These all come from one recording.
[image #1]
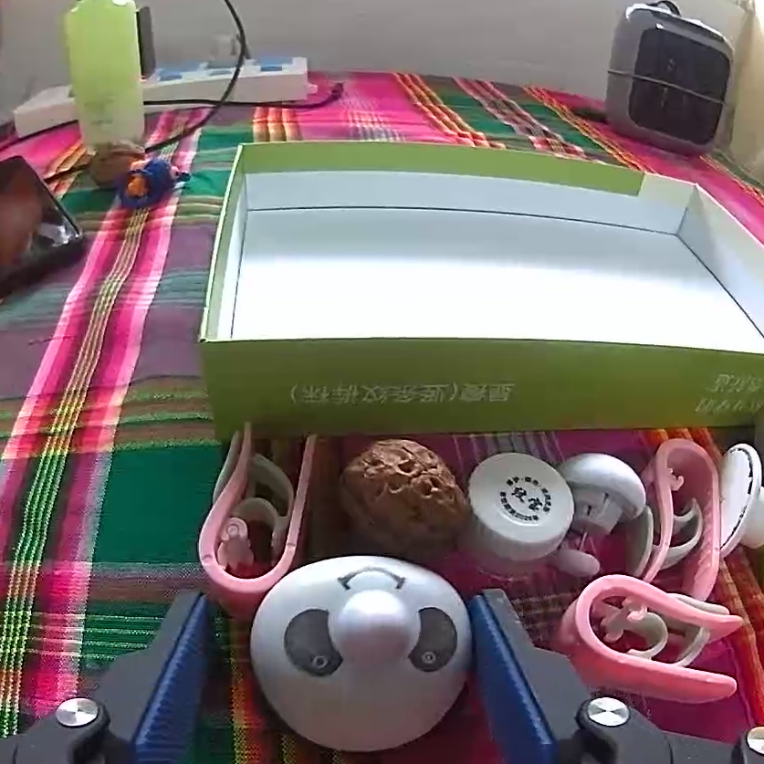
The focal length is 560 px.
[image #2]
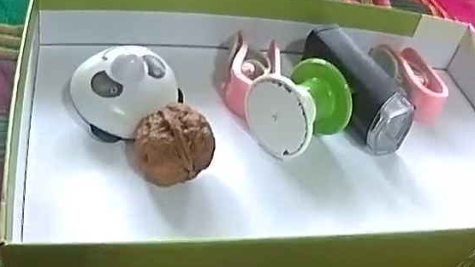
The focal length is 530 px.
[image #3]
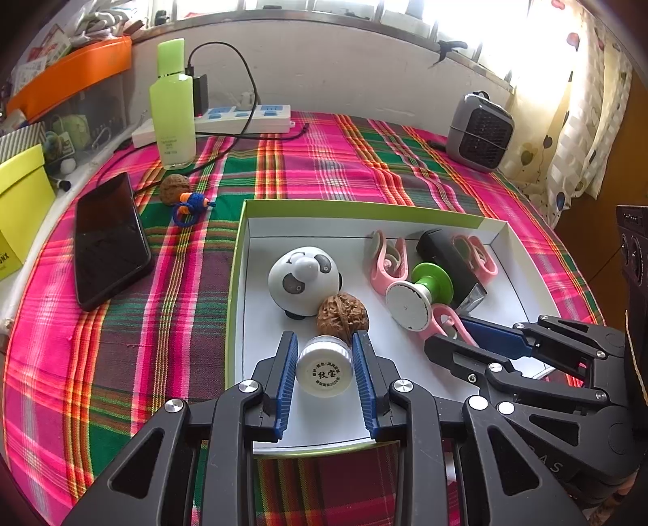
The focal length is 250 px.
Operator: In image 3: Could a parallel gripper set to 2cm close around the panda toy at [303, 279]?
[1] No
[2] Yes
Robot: 1
